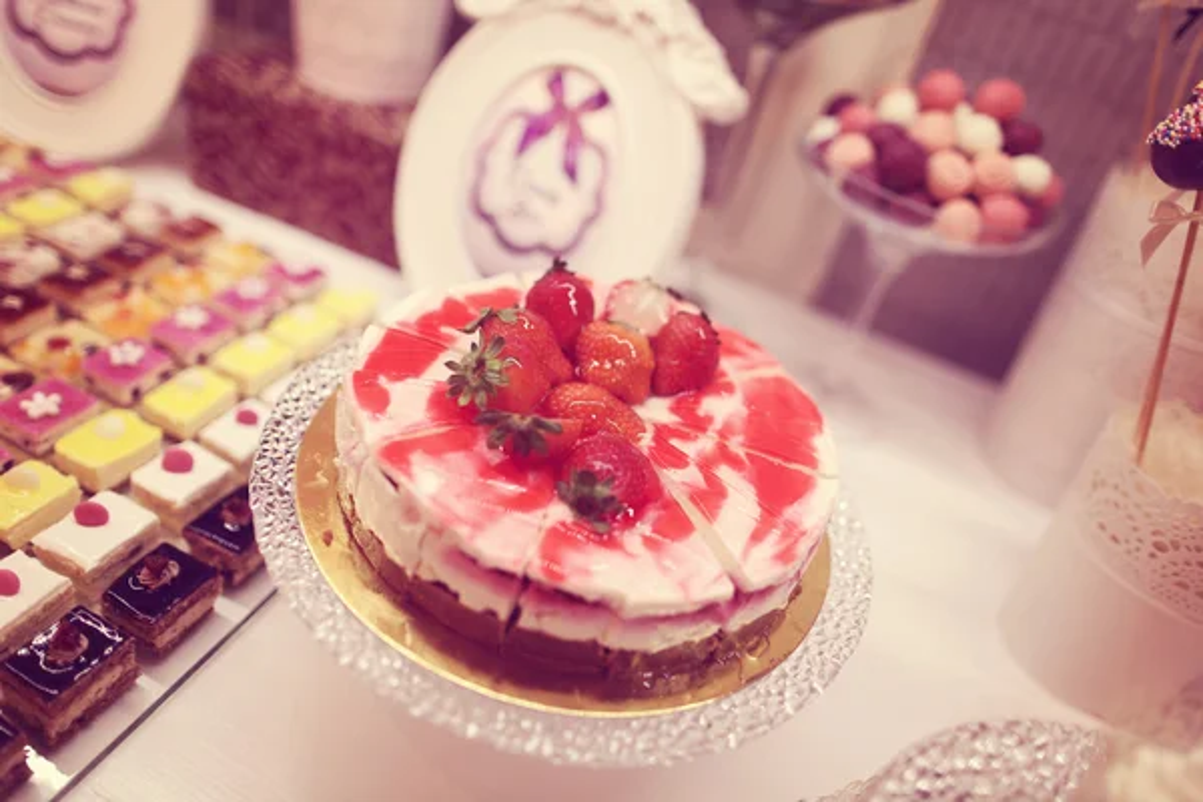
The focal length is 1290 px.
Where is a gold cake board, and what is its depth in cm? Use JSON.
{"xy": [470, 654], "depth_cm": 54.1}
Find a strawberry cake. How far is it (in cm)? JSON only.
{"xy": [582, 480], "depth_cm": 52.8}
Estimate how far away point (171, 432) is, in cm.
71.8
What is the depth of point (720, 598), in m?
0.531
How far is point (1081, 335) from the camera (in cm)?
80.2
